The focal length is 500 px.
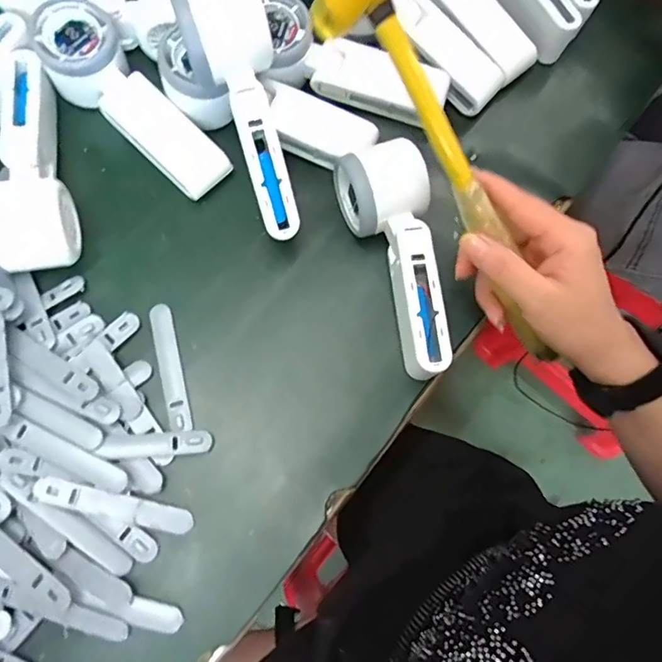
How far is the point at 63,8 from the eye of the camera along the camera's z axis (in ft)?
1.209

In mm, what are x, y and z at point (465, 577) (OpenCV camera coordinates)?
(91, 168, 342)

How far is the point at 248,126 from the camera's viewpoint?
32.9 cm

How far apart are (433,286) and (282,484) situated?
0.538 feet

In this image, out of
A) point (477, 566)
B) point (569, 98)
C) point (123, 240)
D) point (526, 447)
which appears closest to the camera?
point (477, 566)

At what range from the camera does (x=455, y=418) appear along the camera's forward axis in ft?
3.563

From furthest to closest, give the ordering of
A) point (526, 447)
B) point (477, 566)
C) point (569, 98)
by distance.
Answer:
point (526, 447) > point (569, 98) > point (477, 566)

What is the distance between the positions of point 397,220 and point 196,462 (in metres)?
0.211

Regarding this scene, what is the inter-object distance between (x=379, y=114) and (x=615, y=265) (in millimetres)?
339

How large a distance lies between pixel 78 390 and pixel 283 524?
6.16 inches

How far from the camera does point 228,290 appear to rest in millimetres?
374

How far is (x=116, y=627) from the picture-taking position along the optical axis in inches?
11.80

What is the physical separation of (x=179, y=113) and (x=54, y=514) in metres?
0.289

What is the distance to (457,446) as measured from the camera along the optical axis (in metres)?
0.520

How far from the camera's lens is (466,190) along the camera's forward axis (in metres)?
0.297

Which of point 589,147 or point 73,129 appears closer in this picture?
point 73,129

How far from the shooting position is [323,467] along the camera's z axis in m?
0.337

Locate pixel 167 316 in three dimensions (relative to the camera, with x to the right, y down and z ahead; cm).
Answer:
(-11.7, -1.0, 35.9)

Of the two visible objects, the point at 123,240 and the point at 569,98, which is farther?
the point at 569,98

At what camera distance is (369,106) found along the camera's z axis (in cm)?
40.0

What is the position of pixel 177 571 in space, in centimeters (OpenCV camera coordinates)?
(-9.5, 14.9, 31.3)

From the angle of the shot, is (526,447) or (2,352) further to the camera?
(526,447)

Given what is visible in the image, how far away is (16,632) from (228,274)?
257 millimetres
